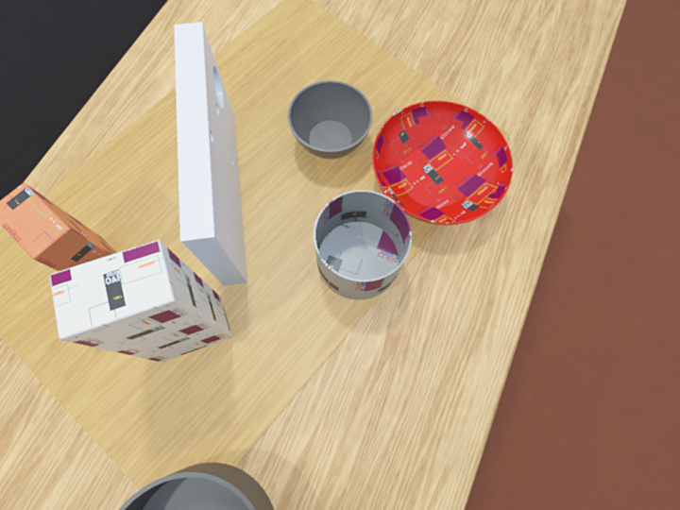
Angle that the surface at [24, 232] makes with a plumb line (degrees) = 90 deg
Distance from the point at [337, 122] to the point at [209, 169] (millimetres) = 205mm
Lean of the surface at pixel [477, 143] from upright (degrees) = 48 deg
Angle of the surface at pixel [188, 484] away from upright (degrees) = 90 deg
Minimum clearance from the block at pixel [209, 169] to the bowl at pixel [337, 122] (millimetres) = 61mm
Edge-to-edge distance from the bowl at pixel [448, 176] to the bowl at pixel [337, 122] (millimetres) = 9mm
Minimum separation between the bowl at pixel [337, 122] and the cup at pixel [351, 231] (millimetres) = 58mm
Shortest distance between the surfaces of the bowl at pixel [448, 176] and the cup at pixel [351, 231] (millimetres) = 13mm
